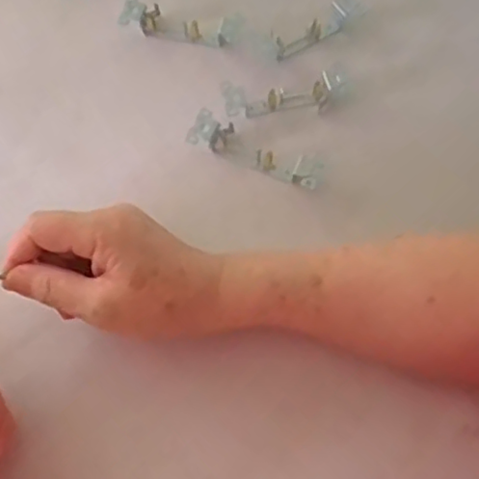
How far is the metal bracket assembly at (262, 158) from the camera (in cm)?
47.0
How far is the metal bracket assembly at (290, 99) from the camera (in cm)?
49.6
